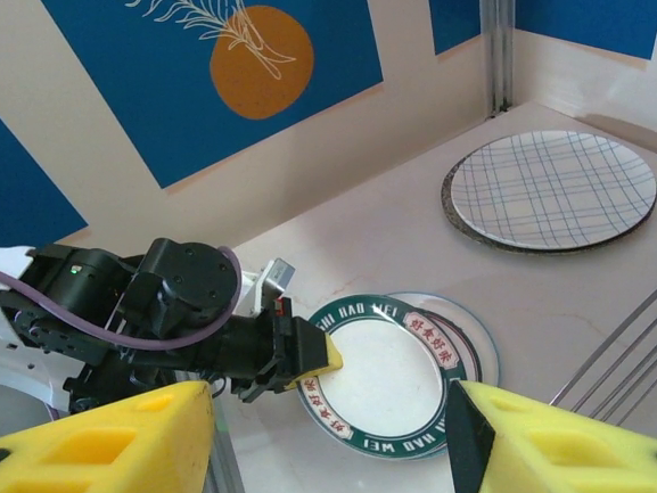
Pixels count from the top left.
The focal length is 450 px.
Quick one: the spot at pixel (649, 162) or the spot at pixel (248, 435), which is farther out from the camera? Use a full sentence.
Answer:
Of the spot at pixel (248, 435) and the spot at pixel (649, 162), the camera is farther from the spot at pixel (649, 162).
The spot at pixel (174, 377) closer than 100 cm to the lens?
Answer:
yep
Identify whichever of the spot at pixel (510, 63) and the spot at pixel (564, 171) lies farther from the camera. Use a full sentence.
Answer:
As for the spot at pixel (510, 63) and the spot at pixel (564, 171), the farther away is the spot at pixel (510, 63).
